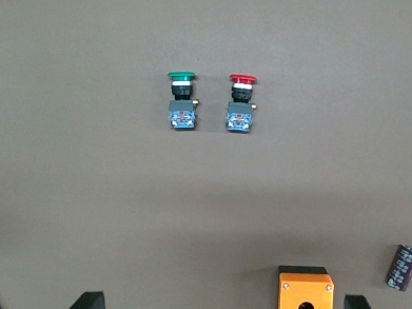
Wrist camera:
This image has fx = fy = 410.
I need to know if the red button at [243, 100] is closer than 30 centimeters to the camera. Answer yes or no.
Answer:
no
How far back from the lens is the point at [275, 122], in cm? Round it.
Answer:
59 centimeters
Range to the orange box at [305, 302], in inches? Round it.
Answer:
22 inches
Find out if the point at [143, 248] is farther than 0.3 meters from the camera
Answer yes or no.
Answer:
yes
